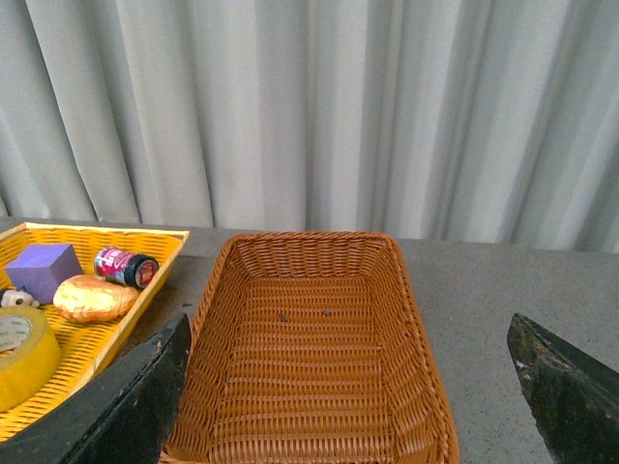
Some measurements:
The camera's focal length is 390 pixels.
Which direction, left or right, would the tape travel in this view if relocated farther from the gripper on the same side?
A) left
B) right
A)

If the camera rolled a full turn around its lens axis, which side of the image would the tape be on, left or right?
A) left
B) right
A)

